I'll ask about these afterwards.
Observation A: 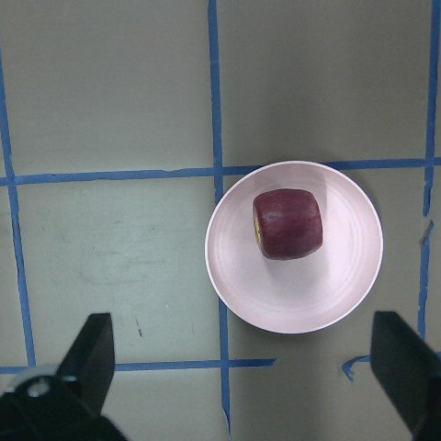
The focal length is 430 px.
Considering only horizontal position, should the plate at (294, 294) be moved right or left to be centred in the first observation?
Left
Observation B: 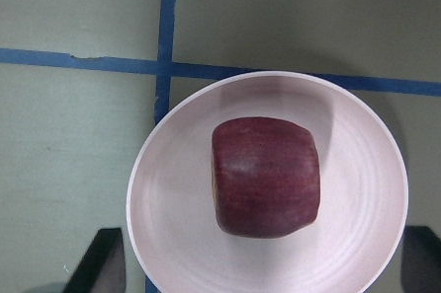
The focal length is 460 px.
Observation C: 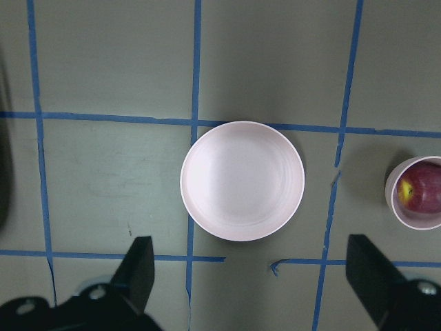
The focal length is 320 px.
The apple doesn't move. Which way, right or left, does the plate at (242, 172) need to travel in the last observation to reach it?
Right
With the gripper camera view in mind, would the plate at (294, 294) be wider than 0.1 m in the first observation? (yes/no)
Yes
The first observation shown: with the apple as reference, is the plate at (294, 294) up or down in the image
Down
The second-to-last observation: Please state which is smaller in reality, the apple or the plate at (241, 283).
The apple
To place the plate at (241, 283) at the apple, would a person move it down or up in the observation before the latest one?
Up
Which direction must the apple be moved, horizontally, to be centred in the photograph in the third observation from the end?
Left
